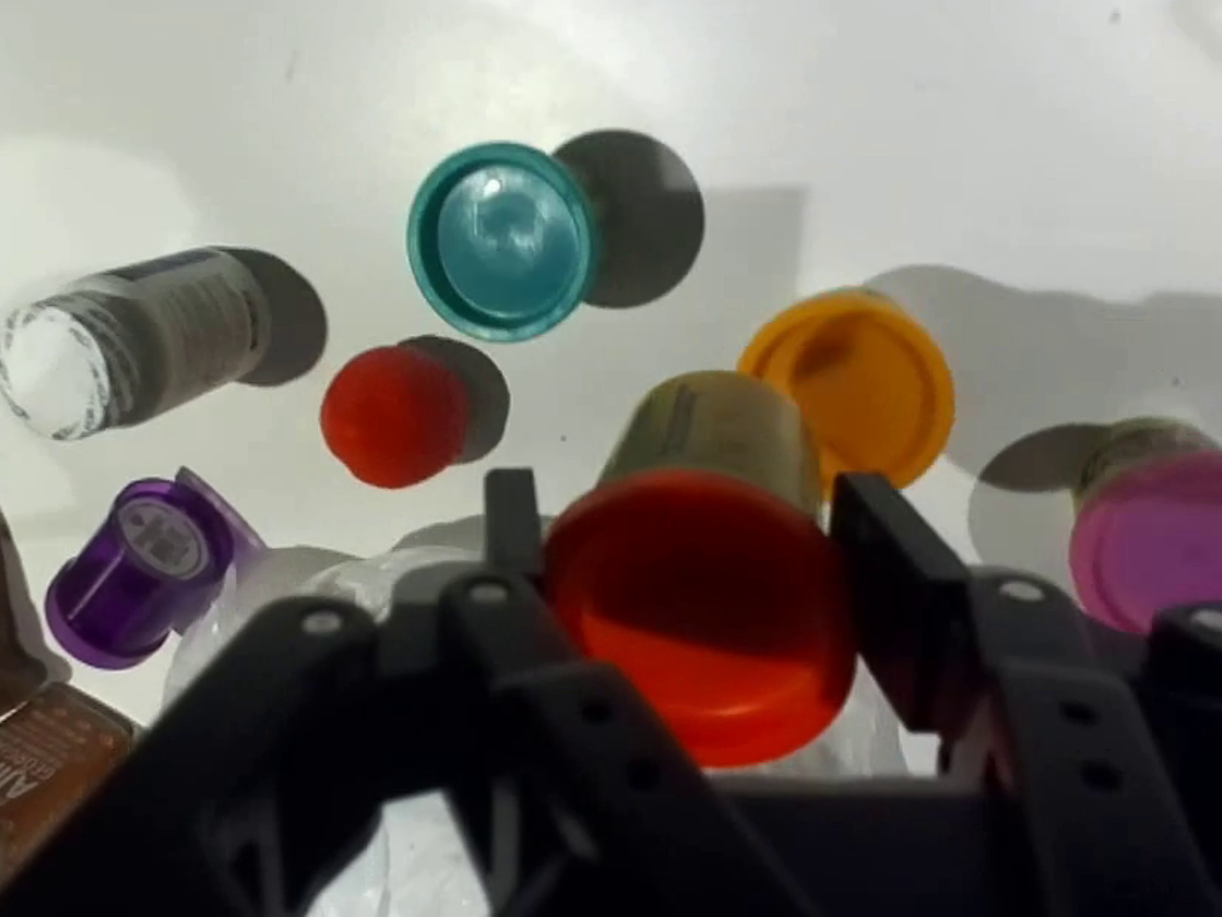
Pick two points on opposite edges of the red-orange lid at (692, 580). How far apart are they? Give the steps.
True size ≈ 4.5 cm
Edges: (598, 487), (833, 719)
Size in the image = sqrt((833 - 598)^2 + (719 - 487)^2) = 330 px
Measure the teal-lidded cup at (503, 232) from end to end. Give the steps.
True size ≈ 5.1 cm
Edges: (503, 143), (503, 341)
Size in the image = 341 - 143 = 198 px
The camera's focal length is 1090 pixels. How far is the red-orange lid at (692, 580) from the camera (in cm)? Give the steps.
Distance from the camera = focal length * true size / size in the image = 1090 * 4.5 / 330 = 14.9 cm
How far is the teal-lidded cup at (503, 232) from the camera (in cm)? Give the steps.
Distance from the camera = focal length * true size / size in the image = 1090 * 5.1 / 198 = 28.1 cm
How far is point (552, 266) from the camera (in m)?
0.280
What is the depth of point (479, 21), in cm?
32.3
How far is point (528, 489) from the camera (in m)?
0.155
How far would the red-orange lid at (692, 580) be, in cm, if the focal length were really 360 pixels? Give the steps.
Distance from the camera = focal length * true size / size in the image = 360 * 4.5 / 330 = 4.9 cm
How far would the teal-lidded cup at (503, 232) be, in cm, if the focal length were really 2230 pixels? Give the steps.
Distance from the camera = focal length * true size / size in the image = 2230 * 5.1 / 198 = 57.4 cm
